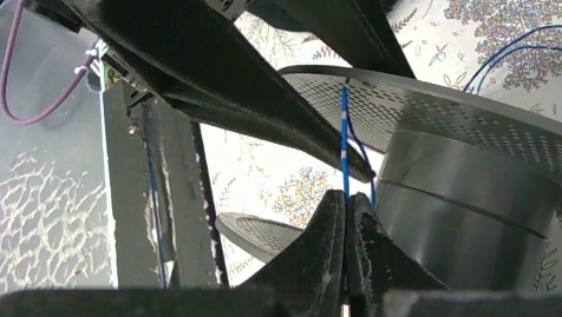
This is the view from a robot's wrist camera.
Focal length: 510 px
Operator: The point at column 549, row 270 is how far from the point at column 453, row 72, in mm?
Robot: Roughly 151 millimetres.
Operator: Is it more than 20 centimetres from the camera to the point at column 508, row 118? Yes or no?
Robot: No.
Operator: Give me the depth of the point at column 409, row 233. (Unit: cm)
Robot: Roughly 19.5 centimetres.
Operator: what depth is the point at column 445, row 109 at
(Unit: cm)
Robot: Roughly 16.0 centimetres.
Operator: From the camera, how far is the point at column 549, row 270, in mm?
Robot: Roughly 283 millimetres.
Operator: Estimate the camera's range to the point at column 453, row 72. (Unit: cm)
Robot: Roughly 35.5 centimetres.
